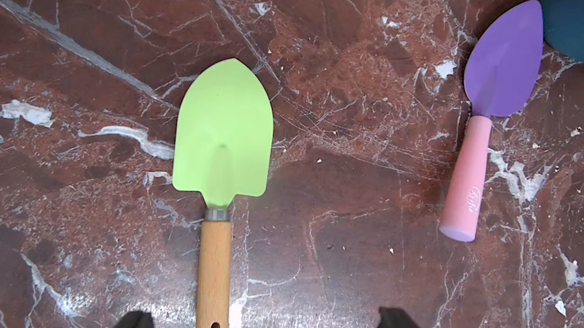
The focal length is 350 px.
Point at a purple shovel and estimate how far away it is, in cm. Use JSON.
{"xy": [505, 60], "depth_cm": 31.8}
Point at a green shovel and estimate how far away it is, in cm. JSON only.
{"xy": [226, 112], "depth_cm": 26.4}
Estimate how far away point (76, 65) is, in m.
0.247
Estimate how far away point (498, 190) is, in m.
0.322
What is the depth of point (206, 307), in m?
0.233
